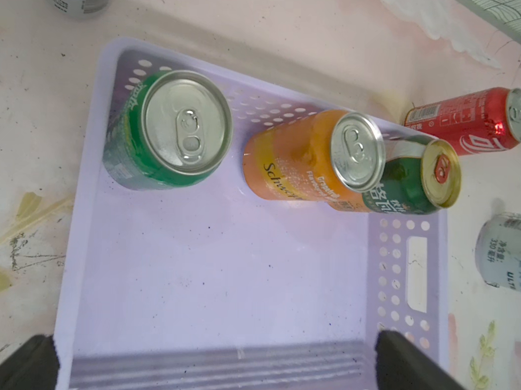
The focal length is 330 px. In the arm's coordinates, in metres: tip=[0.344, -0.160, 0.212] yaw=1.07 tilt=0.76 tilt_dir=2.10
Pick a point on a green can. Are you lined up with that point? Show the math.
Green can: at (169, 131)
Going straight down, the gripper lands at: (109, 271)
Gap right in the picture ~ 0.010 m
Gap up in the picture ~ 0.080 m
Picture right, in the arm's axes = (cos(yaw), sin(yaw)) = (cos(1.07), sin(1.07)) = (0.480, 0.877)
Picture up, in the arm's axes = (-sin(yaw), cos(yaw)) = (-0.877, 0.480)
Move = gap right * picture right + gap up * picture up = 0.010 * (0.480, 0.877) + 0.080 * (-0.877, 0.480) = (-0.065, 0.047) m
Goal = tip + move = (0.344, -0.160) + (-0.065, 0.047) = (0.279, -0.113) m
Distance to move = sqrt((-0.065)**2 + 0.047**2) = 0.080 m
Lined up (within 0.02 m)? 0.080 >= 0.02, so no
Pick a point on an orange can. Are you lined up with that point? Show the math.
Orange can: at (318, 157)
Going straight down, the gripper lands at: (109, 271)
Gap right in the picture ~ 0.120 m
Gap up in the picture ~ 0.076 m
Picture right, in the arm's axes = (cos(yaw), sin(yaw)) = (cos(1.07), sin(1.07)) = (0.480, 0.877)
Picture up, in the arm's axes = (-sin(yaw), cos(yaw)) = (-0.877, 0.480)
Move = gap right * picture right + gap up * picture up = 0.120 * (0.480, 0.877) + 0.076 * (-0.877, 0.480) = (-0.009, 0.142) m
Goal = tip + move = (0.344, -0.160) + (-0.009, 0.142) = (0.335, -0.018) m
Distance to move = sqrt((-0.009)**2 + 0.142**2) = 0.142 m
Lined up (within 0.02 m)? 0.142 >= 0.02, so no
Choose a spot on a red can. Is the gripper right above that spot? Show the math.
Red can: at (484, 120)
Going straight down, the gripper lands at: (109, 271)
Gap right in the picture ~ 0.361 m
Gap up in the picture ~ 0.132 m
Picture right, in the arm's axes = (cos(yaw), sin(yaw)) = (cos(1.07), sin(1.07)) = (0.480, 0.877)
Picture up, in the arm's axes = (-sin(yaw), cos(yaw)) = (-0.877, 0.480)
Move = gap right * picture right + gap up * picture up = 0.361 * (0.480, 0.877) + 0.132 * (-0.877, 0.480) = (0.058, 0.380) m
Goal = tip + move = (0.344, -0.160) + (0.058, 0.380) = (0.402, 0.220) m
Distance to move = sqrt(0.058**2 + 0.380**2) = 0.384 m
Lined up (within 0.02 m)? 0.384 >= 0.02, so no
